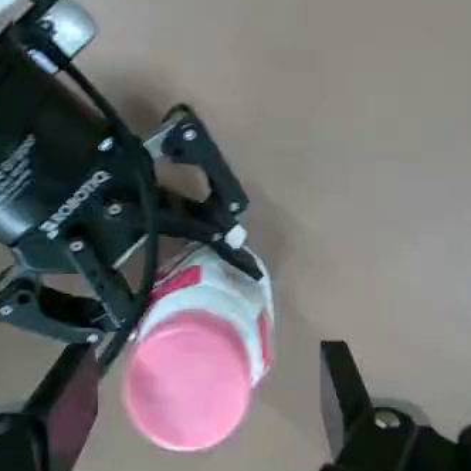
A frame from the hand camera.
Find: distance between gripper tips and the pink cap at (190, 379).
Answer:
approx 0.9 cm
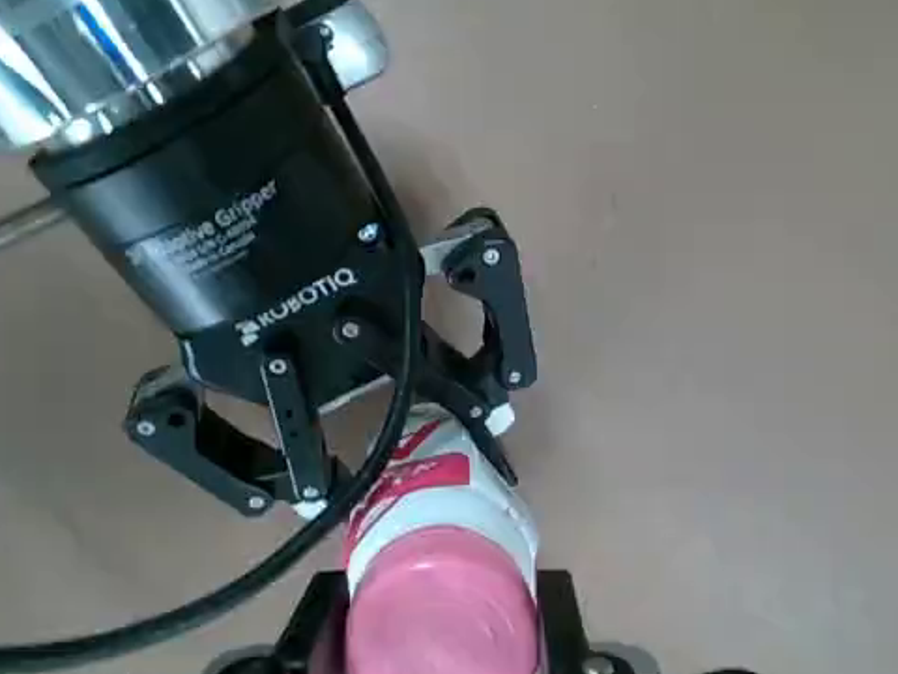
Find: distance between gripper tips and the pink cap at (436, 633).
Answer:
approx 2.3 cm
